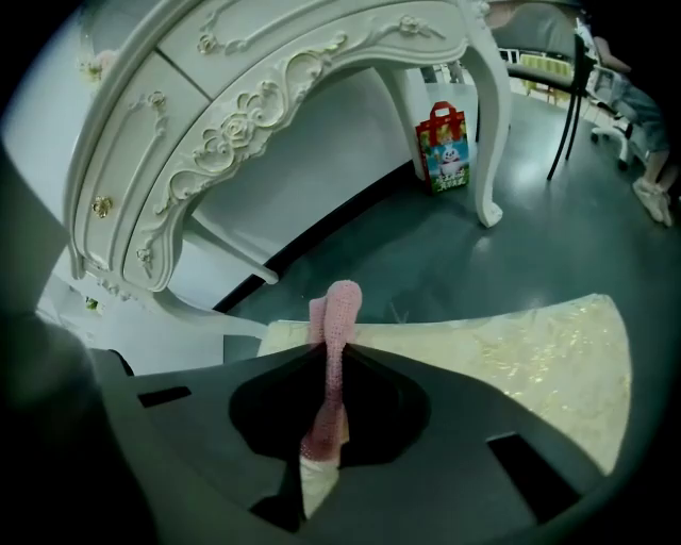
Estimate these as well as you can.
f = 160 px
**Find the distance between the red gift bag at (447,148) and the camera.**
I'd estimate 0.431 metres.

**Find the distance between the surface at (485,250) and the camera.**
I'd estimate 0.425 metres.

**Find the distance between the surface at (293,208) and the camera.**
I'd estimate 0.666 metres.

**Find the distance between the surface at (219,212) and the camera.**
I'd estimate 0.558 metres.

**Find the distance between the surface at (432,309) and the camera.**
I'd estimate 0.454 metres.

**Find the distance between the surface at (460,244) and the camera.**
I'd estimate 0.482 metres.

